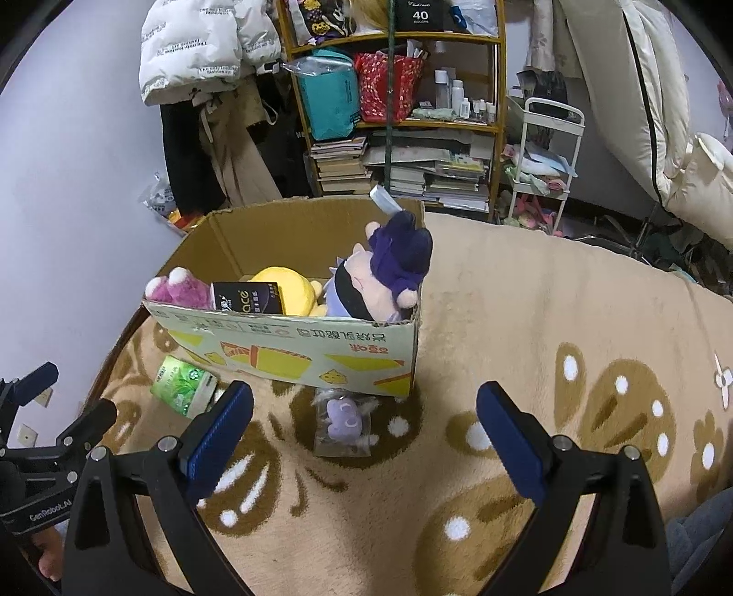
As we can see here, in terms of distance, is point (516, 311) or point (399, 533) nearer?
point (399, 533)

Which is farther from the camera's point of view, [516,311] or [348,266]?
[516,311]

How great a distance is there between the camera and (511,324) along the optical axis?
0.275 meters

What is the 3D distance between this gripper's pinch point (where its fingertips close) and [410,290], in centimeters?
6.0

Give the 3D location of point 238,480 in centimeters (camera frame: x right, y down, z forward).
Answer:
(-11.6, 16.2, 20.4)

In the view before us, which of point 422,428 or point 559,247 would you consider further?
point 559,247

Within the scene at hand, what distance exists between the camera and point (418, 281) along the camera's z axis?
167 mm

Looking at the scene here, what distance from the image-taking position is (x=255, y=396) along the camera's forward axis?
252 mm

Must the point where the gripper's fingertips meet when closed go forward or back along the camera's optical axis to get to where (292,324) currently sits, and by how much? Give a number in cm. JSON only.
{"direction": "forward", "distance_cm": 4.0}

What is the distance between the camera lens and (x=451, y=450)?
0.680 ft

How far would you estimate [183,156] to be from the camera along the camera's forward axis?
2.321ft

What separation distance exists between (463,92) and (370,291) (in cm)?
99.6

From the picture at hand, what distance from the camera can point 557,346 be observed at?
0.249m

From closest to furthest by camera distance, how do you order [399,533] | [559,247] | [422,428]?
1. [399,533]
2. [422,428]
3. [559,247]

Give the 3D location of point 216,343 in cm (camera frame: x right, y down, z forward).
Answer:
(-13.0, 3.4, 22.1)

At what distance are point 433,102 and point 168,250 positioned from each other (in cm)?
123.2

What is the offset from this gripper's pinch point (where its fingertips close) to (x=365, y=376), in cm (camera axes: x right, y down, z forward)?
(-0.1, 1.9, 8.3)

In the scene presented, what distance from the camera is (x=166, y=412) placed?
0.250 meters

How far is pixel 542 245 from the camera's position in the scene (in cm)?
35.6

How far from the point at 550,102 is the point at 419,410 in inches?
32.01

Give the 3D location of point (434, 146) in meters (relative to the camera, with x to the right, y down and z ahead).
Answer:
(0.253, -0.573, 0.894)

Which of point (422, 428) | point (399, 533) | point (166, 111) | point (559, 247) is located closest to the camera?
point (399, 533)

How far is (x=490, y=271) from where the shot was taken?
1.076 ft

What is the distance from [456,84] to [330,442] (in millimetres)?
1067

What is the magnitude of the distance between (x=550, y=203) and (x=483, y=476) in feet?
4.034

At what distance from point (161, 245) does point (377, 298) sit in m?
1.206

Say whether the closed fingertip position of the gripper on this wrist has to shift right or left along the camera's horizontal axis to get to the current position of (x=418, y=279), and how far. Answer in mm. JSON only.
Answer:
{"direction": "right", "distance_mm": 31}
